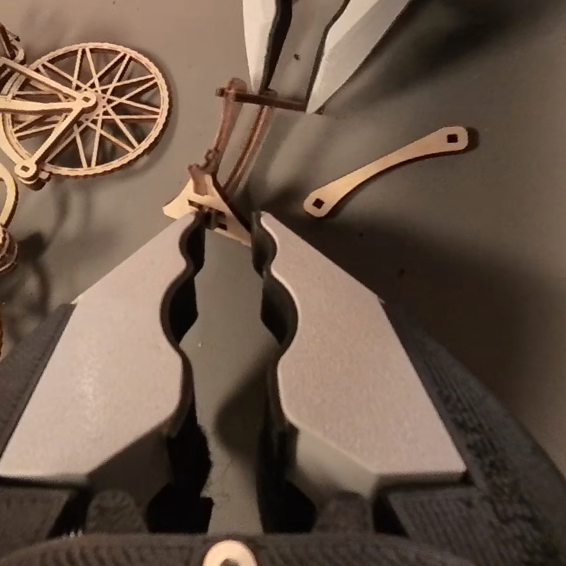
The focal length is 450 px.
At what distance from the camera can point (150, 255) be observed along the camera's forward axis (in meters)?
0.11

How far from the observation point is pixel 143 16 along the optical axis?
0.20 meters

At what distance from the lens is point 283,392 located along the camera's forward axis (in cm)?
7.8

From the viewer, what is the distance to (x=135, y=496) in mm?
68

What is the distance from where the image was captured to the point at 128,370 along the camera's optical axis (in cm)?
7.8

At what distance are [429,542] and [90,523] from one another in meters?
0.04

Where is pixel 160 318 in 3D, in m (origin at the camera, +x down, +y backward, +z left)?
(0.007, -0.089, 0.025)

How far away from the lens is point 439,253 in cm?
14.5

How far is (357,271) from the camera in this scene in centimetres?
14.8

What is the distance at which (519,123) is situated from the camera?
0.501 feet

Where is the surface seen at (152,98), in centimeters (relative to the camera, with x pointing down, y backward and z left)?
(-7.8, -18.1, 5.5)

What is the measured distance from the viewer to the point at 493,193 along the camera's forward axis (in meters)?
0.15

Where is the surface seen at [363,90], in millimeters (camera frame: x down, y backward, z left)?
(-71, -166, -28)
